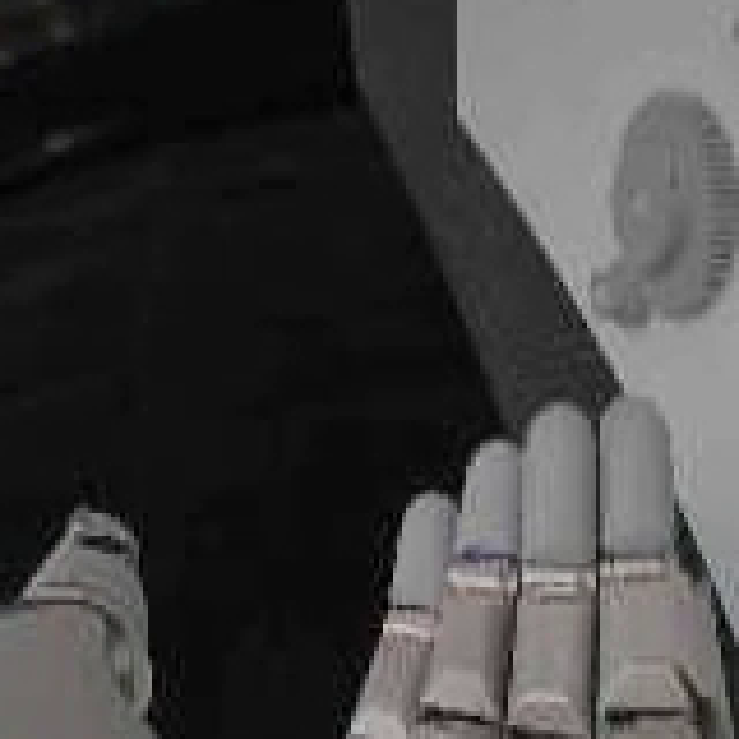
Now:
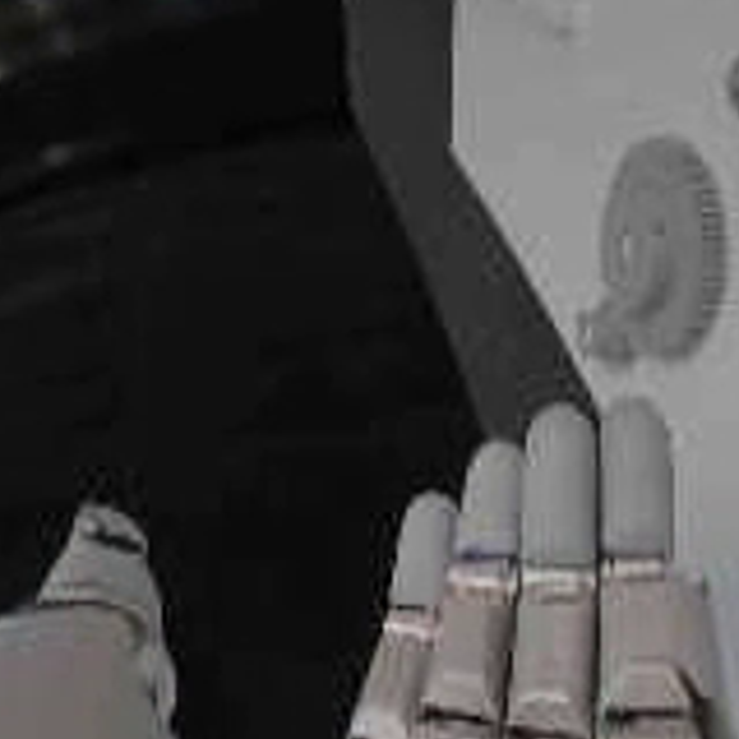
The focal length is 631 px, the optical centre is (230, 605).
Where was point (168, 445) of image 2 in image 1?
[178, 427]
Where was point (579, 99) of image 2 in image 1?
[585, 57]
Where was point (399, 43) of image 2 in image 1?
[401, 12]
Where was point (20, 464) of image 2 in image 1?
[31, 451]
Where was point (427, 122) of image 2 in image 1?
[432, 88]
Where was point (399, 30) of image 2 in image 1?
out of view
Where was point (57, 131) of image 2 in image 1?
[59, 118]
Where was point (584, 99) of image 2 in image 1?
[590, 57]
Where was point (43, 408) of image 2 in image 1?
[52, 395]
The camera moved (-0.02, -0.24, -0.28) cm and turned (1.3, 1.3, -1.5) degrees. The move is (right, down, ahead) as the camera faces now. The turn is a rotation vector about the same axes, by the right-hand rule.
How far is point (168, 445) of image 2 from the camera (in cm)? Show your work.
Same point in image 1: (178, 427)
Lens distortion: too large to triangulate
Estimated depth ≈ 86.8 cm
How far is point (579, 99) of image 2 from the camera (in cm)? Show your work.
Same point in image 1: (585, 57)
Lens distortion: too large to triangulate
Estimated depth ≈ 19.5 cm
